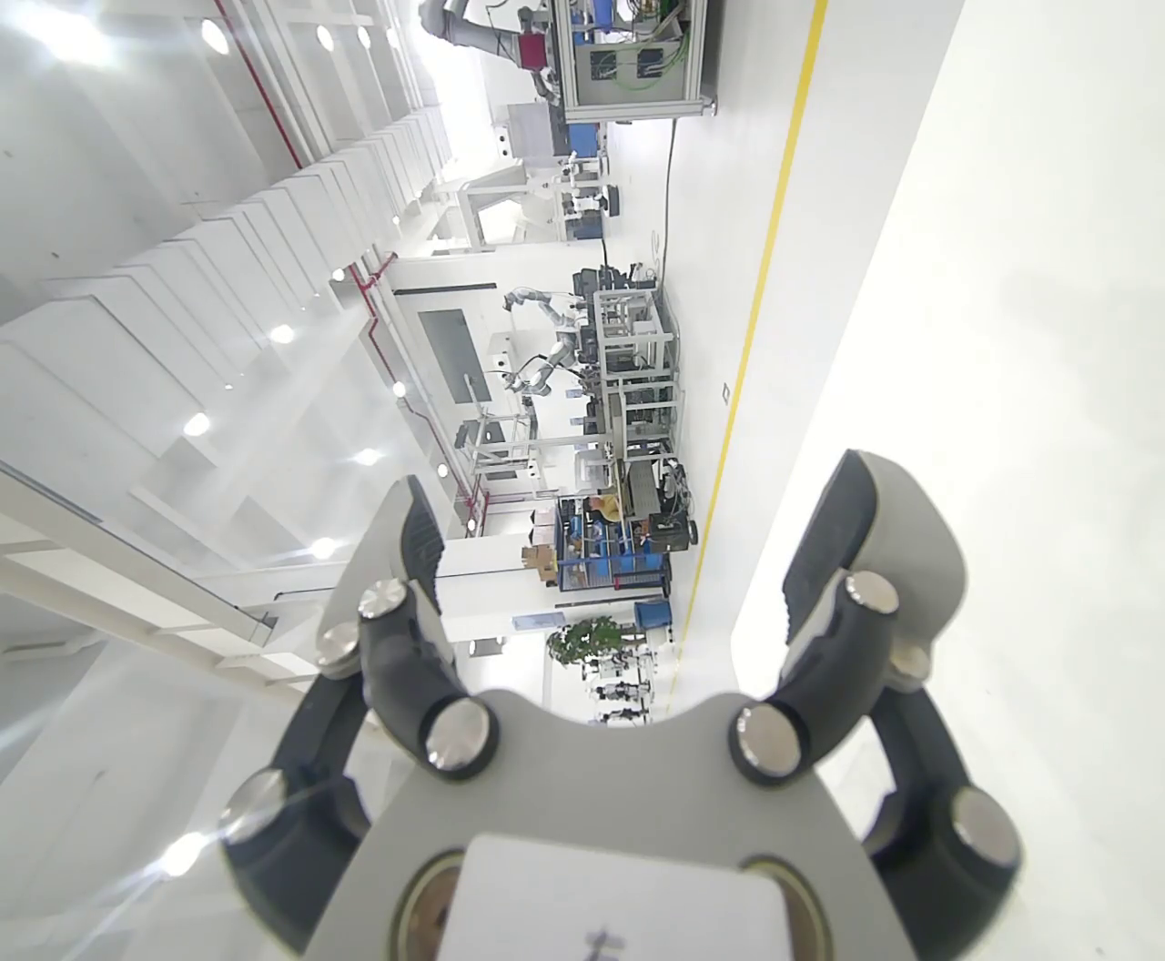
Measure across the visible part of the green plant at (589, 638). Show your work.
Physical size ≈ 116.5 cm
Opposite edges: (549, 652), (628, 626)
Size in pixels = √((628 - 549)² + (652 - 626)²) = 83 px
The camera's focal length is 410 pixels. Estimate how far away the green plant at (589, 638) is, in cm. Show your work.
Depth = focal length · physical size / size in pixels = 410 · 116.5 / 83 = 575.5 cm
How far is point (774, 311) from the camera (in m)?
2.038
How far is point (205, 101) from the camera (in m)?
3.551
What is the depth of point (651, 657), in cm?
600.9
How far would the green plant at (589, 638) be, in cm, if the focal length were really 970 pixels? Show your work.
Depth = focal length · physical size / size in pixels = 970 · 116.5 / 83 = 1361.5 cm
